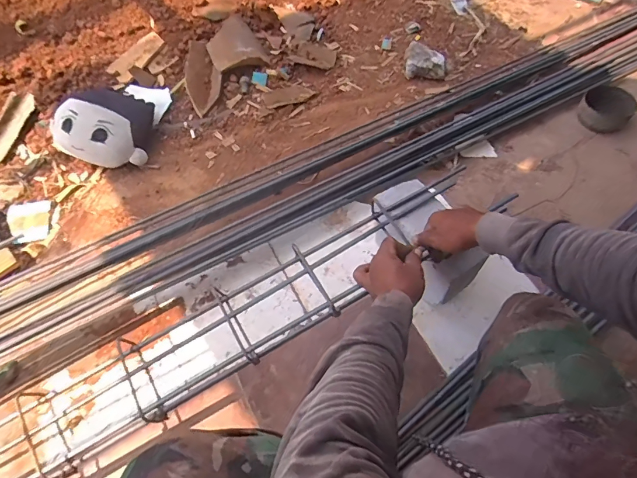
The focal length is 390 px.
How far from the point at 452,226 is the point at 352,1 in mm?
1213

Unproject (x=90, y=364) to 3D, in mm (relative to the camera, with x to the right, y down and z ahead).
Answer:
(-511, 282, 891)

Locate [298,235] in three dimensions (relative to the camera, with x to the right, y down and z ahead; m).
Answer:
(-0.050, -0.011, 0.986)

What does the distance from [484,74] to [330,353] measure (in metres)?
1.26

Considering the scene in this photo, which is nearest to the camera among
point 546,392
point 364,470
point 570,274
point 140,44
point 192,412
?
point 364,470

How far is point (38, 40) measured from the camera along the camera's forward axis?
1317 mm

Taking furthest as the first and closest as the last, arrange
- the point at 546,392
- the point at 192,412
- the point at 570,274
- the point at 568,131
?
the point at 568,131 → the point at 192,412 → the point at 546,392 → the point at 570,274

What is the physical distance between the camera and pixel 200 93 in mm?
1228

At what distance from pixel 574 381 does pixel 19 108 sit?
5.203 feet

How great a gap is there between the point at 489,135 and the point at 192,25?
1.05 meters

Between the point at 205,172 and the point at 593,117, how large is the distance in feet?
3.93

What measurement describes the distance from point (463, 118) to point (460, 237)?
746mm

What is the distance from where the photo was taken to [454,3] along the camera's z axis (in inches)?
55.02

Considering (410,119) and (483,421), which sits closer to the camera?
(483,421)

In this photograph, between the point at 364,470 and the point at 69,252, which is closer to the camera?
the point at 364,470

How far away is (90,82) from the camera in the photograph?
1.27 metres

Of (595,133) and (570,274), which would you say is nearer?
(570,274)

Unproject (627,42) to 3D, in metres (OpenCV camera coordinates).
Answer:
(1.240, -0.788, 1.483)

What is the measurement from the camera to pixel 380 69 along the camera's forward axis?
1.31 metres

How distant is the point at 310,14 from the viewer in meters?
1.36

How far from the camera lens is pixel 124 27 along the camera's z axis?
51.71 inches

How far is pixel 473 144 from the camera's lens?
1141 mm

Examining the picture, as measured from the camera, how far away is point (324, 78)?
49.85 inches
